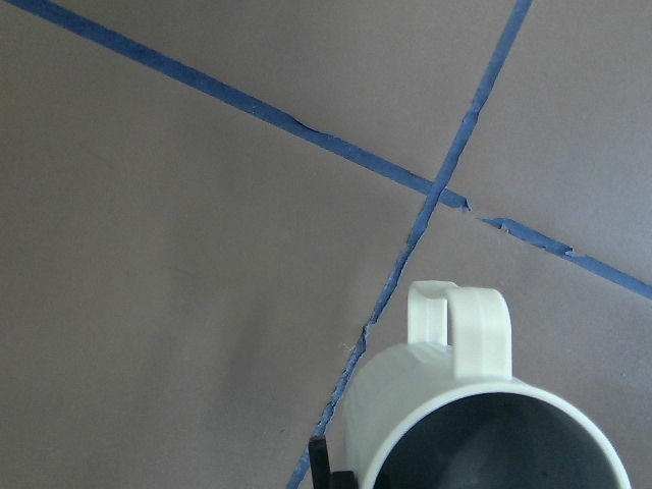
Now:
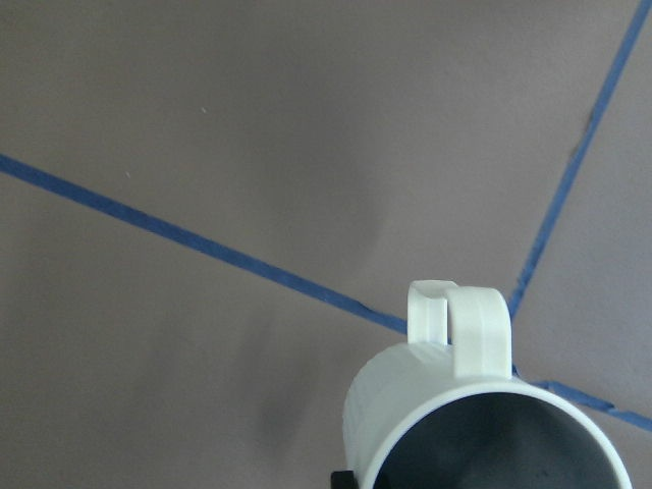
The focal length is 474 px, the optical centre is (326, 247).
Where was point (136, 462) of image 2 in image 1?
[44, 292]
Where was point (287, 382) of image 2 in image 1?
[212, 207]
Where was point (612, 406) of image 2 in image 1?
[570, 250]
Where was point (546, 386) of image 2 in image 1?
[500, 227]
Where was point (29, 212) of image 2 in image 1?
out of view
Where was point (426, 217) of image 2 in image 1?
[365, 17]
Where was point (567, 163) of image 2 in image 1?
out of view
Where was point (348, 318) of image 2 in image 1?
[279, 135]
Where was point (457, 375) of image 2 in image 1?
moved
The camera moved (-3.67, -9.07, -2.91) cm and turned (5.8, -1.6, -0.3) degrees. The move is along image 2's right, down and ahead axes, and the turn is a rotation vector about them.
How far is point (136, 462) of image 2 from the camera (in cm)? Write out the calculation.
Same point in image 1: (44, 292)
Lens distortion: small
Corrected for the turn = (44, 292) rotated by (-5.8, 1.6, 0.3) degrees = (57, 338)
Disparity in y = 338 - 462 = -124 px
Pixels from centre = 338 - 247 = 91 px
Depth = (focal length * move down - pixels from centre * move ahead) / disparity = (474 * (-9.07) - 91 * (-2.91)) / (-124) = (-4299.18 - (-264.81)) / (-124) = -4034.37 / (-124) = 32.5 cm
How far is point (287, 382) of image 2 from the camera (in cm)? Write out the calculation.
Same point in image 1: (212, 207)
Lens distortion: small
Corrected for the turn = (212, 207) rotated by (-5.8, 1.6, 0.3) degrees = (226, 255)
Disparity in y = 255 - 382 = -127 px
Pixels from centre = 255 - 247 = 8 px
Depth = (focal length * move down - pixels from centre * move ahead) / disparity = (474 * (-9.07) - 8 * (-2.91)) / (-127) = (-4299.18 - (-23.28)) / (-127) = -4275.9 / (-127) = 33.7 cm
